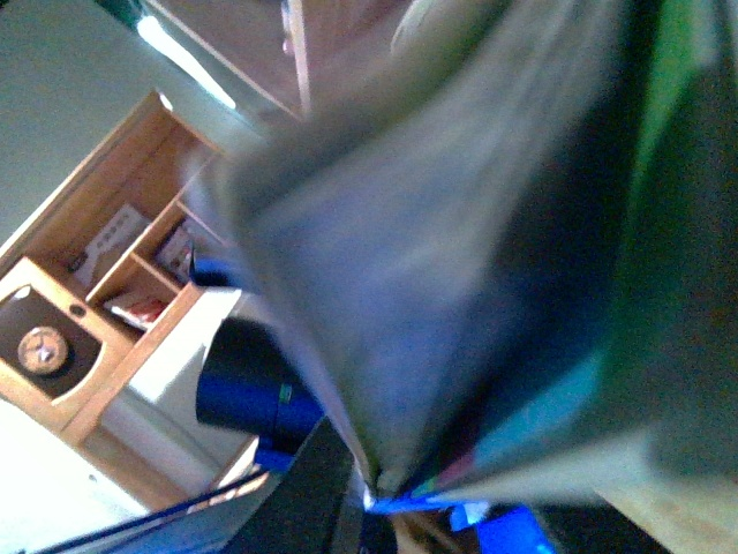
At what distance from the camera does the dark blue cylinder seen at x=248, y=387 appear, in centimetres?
Around 19.6 centimeters
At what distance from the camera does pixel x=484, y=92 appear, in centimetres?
Around 9.7 centimeters
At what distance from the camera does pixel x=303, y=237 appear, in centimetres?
Around 9.5 centimeters
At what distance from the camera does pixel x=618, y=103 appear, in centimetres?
Around 9.6 centimeters
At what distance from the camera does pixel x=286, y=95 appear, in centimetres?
Around 65.5 centimeters
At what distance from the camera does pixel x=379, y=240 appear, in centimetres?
Around 9.6 centimeters
